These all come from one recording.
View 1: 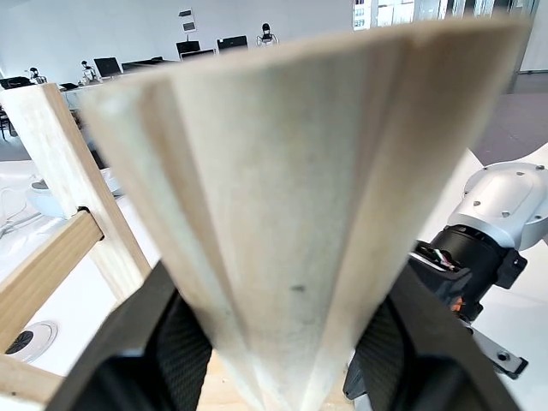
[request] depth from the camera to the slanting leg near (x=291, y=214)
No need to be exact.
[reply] 2in
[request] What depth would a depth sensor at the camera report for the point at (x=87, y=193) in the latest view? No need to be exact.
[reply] 7in
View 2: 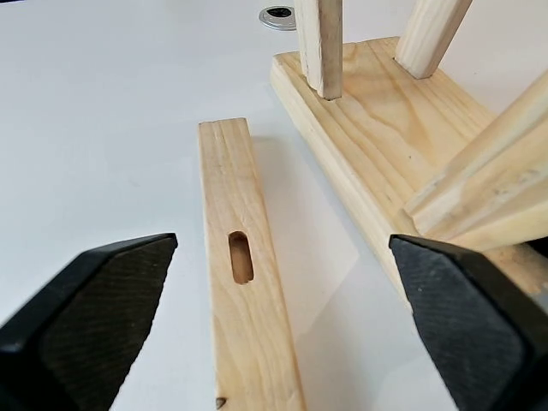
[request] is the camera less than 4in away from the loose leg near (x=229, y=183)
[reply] no
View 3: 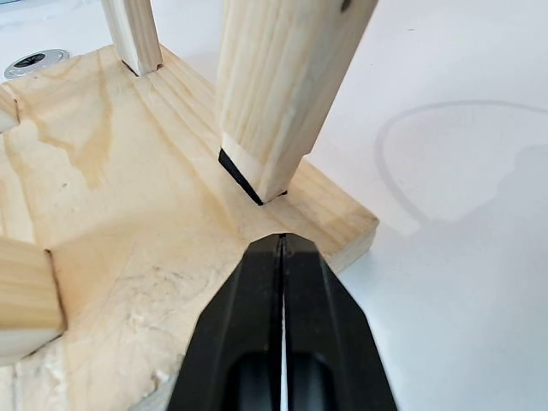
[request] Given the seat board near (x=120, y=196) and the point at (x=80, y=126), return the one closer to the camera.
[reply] the seat board near (x=120, y=196)
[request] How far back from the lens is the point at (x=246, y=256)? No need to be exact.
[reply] 3in
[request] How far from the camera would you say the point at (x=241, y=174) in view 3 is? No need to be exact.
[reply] 5in
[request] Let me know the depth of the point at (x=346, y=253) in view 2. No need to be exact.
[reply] 6in
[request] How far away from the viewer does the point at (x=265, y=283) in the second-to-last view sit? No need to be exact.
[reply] 5in
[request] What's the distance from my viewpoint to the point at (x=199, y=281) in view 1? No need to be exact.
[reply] 2in
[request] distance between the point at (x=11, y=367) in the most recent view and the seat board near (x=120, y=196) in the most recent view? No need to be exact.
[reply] 3in
